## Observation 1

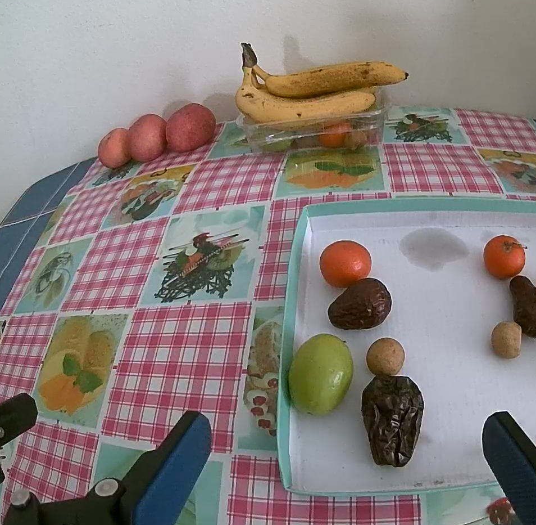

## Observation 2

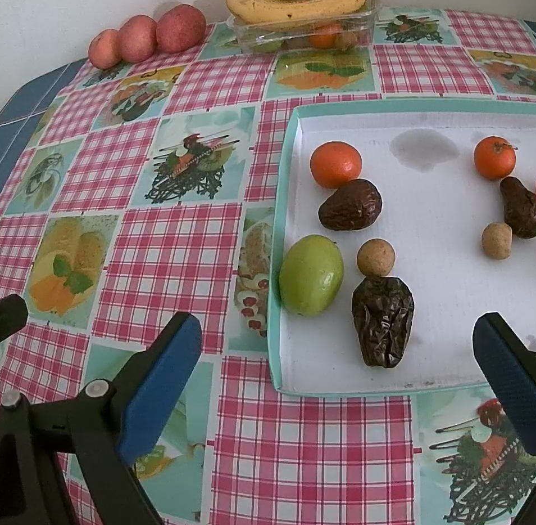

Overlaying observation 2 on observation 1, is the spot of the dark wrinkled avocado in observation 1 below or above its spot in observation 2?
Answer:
below
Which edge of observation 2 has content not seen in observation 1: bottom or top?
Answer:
bottom
